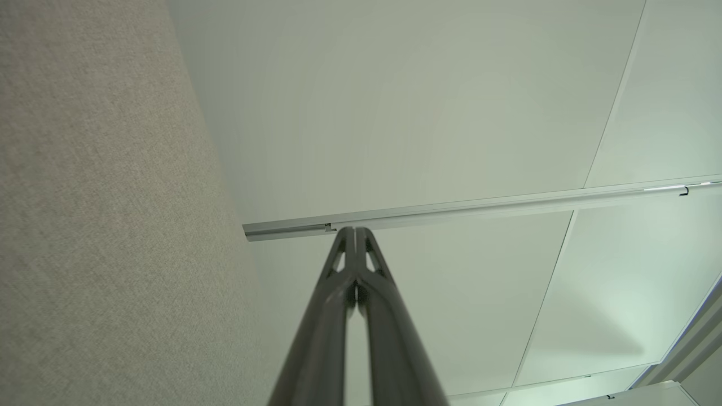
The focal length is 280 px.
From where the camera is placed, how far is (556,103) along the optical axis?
2.117ft

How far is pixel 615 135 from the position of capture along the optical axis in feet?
2.26

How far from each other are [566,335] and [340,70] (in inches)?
56.88

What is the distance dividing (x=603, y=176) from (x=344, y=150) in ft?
2.39

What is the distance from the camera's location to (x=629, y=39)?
0.57m

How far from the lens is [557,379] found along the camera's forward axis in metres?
1.38

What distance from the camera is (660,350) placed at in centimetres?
133.3

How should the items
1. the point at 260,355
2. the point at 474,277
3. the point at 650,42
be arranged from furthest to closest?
the point at 474,277, the point at 650,42, the point at 260,355

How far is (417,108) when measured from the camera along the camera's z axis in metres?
0.65

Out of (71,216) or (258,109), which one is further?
(258,109)

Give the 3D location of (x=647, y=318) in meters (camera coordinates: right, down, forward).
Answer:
(1.331, 0.484, 1.213)

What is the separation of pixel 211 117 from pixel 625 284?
1.55 meters

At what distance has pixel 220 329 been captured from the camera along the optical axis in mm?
307

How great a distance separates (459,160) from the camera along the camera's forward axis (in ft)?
2.37

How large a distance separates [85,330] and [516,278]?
3.694 feet

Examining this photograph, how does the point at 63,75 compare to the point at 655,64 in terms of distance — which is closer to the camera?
the point at 63,75

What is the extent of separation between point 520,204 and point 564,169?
5.71 inches

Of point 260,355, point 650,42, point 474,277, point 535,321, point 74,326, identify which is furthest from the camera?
point 535,321

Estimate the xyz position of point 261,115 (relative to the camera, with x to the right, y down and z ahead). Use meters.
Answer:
(-0.228, -0.227, 0.622)

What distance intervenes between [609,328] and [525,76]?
4.260ft

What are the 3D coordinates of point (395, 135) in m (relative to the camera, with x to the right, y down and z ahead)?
(0.084, -0.198, 0.682)

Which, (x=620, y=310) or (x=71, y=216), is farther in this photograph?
(x=620, y=310)

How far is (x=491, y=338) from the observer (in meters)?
1.17
